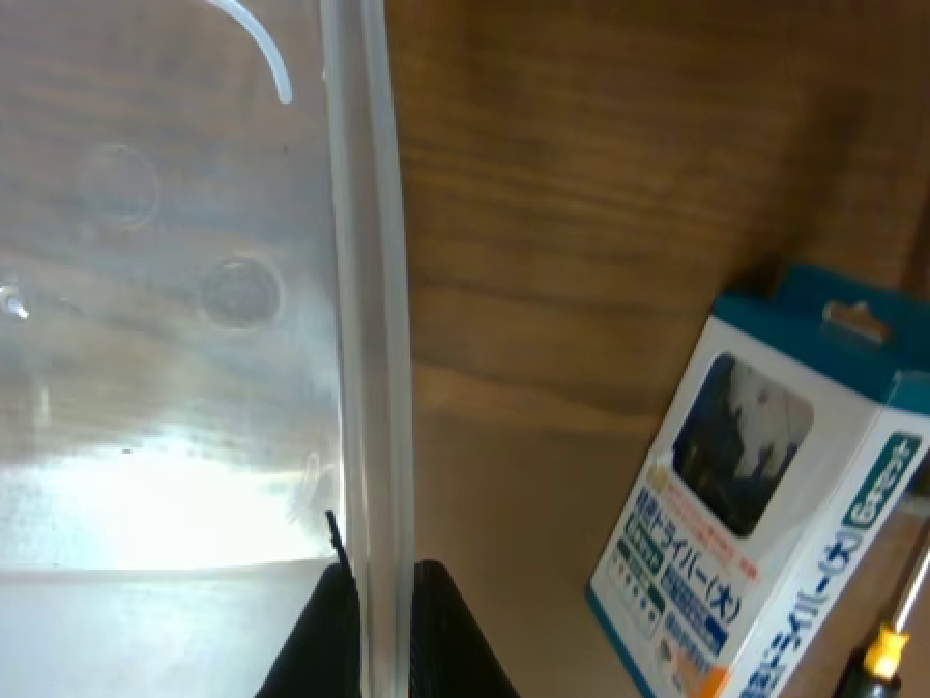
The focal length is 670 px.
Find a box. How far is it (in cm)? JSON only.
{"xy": [831, 365], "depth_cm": 18.1}
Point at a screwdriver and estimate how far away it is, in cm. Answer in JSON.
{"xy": [868, 663], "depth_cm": 29.4}
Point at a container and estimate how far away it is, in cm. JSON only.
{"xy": [67, 363], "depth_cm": 21.5}
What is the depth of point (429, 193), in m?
0.208
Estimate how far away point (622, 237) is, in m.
0.220
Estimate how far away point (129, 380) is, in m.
0.219
